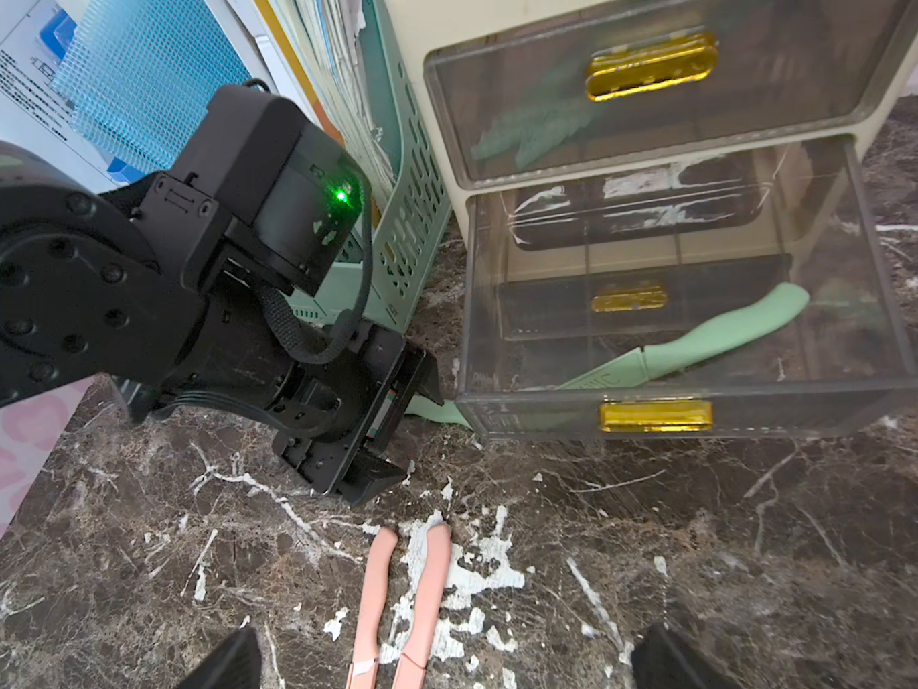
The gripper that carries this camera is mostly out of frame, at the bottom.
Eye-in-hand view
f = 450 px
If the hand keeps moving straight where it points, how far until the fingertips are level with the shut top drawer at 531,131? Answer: About 7.4 inches
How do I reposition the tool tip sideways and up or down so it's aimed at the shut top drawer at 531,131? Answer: Right: 1.5 inches, then up: 3.9 inches
